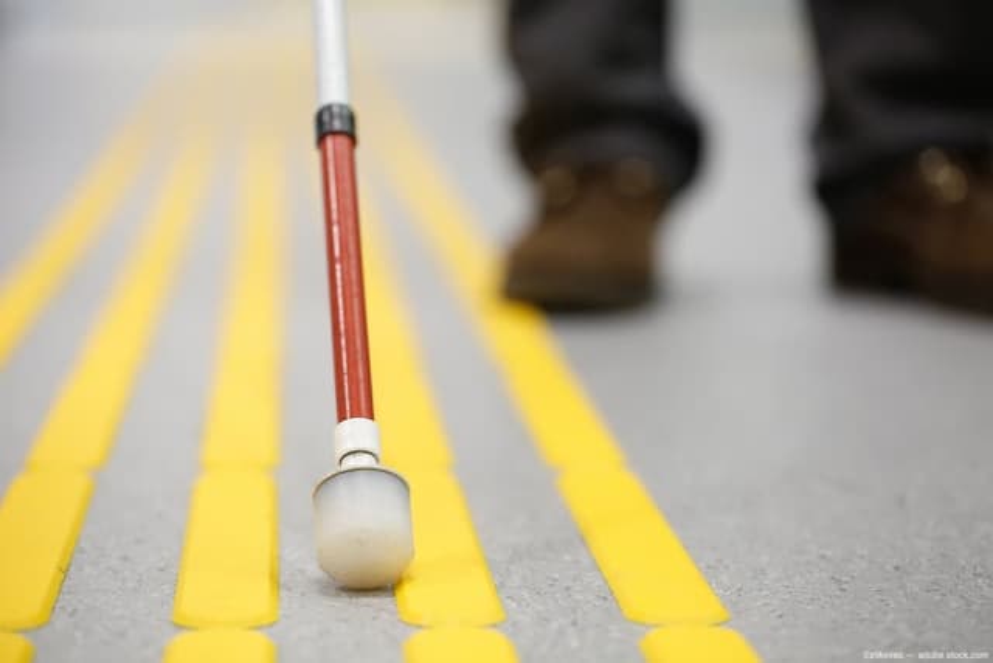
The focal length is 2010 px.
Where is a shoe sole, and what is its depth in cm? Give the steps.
Position in the image: (576, 292)
Edge pixels: (503, 289), (650, 295)
Size in the image = sqrt((650 - 503)^2 + (295 - 289)^2) = 147 px
Physical size ≈ 9.0 cm
Distance from the camera = focal length * physical size / size in the image = 2010 * 9.0 / 147 = 123.1 cm
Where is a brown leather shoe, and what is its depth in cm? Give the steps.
Position in the image: (590, 238)
Edge pixels: (529, 301), (653, 170)
Size in the image = sqrt((653 - 529)^2 + (301 - 170)^2) = 180 px
Physical size ≈ 11.1 cm
Distance from the camera = focal length * physical size / size in the image = 2010 * 11.1 / 180 = 124.0 cm
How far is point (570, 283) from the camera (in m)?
1.219
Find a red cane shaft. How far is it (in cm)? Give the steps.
Position in the image: (345, 277)
Edge pixels: (335, 134), (354, 416)
Size in the image = sqrt((354 - 335)^2 + (416 - 134)^2) = 283 px
Physical size ≈ 11.4 cm
Distance from the camera = focal length * physical size / size in the image = 2010 * 11.4 / 283 = 81.0 cm
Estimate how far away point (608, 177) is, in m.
1.267
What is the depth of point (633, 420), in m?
1.011
